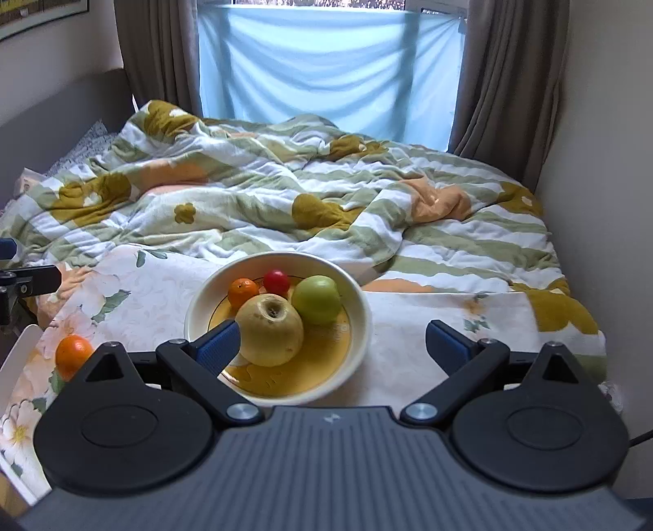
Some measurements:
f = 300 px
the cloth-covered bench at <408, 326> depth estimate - 33.8 cm.
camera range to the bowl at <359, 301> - 32.3 cm.
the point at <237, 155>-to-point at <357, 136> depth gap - 27.0 cm.
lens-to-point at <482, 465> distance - 3.8 cm.
